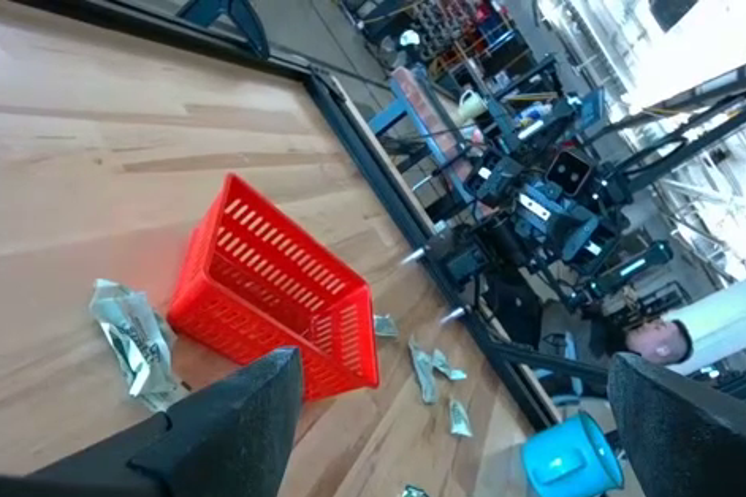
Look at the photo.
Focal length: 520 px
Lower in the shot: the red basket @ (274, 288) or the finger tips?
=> the finger tips
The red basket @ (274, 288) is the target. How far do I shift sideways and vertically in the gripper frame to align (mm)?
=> left by 126 and down by 86
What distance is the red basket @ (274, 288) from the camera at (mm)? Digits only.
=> 416
